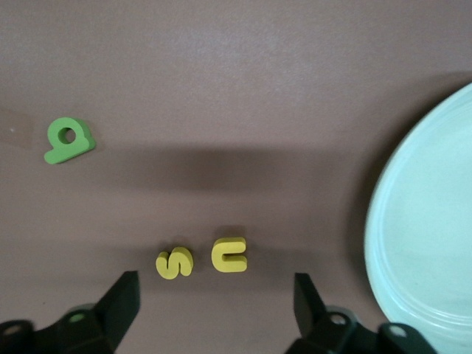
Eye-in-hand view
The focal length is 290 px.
Measured against the claw, the blue plate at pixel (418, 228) lies right.
The gripper's vertical error to the blue plate, expressed in its own frame, is 0.8 inches up.
From the look of it, the blue plate is 7.6 inches from the camera.
